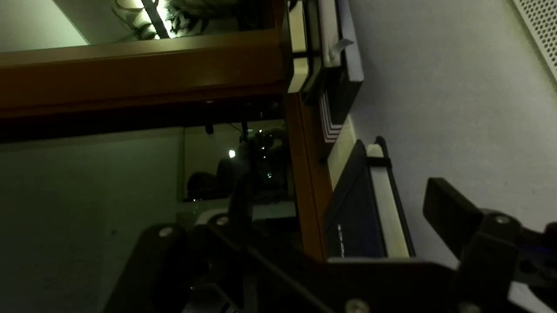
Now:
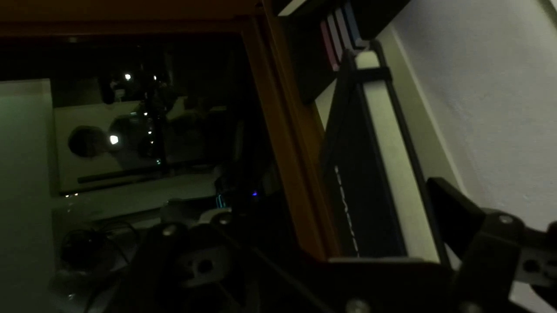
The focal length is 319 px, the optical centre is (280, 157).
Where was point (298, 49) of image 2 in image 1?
[313, 115]
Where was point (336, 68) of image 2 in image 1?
[326, 140]
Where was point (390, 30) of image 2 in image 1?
[348, 117]
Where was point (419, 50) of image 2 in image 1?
[374, 137]
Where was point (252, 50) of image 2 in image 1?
[290, 108]
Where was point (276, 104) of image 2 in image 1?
[303, 158]
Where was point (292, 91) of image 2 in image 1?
[311, 149]
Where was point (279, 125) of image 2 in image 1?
[304, 176]
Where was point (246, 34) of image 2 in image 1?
[286, 94]
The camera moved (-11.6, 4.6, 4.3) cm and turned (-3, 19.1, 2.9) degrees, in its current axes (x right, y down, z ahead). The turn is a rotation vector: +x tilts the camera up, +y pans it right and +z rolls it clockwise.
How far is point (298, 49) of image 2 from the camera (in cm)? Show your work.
Match in image 1: (313, 115)
Lens distortion: small
With the camera's turn undone = (313, 115) rotated by (3, -19.1, -2.9) degrees = (202, 98)
Shift in x = 202 - 298 = -96 px
Pixels from centre = 202 - 280 = -78 px
Depth = (focal length * move right - pixels from centre * move ahead) / shift = (319 * (-11.6) - (-78) * 4.3) / (-96) = (-3700.4 - (-335.4)) / (-96) = -3365 / (-96) = 35.1 cm
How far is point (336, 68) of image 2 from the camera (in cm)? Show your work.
Match in image 1: (326, 140)
Lens distortion: small
With the camera's turn undone = (326, 140) rotated by (3, -19.1, -2.9) degrees = (217, 123)
Shift in x = 217 - 336 = -119 px
Pixels from centre = 217 - 280 = -63 px
Depth = (focal length * move right - pixels from centre * move ahead) / shift = (319 * (-11.6) - (-63) * 4.3) / (-119) = (-3700.4 - (-270.9)) / (-119) = -3429.5 / (-119) = 28.8 cm
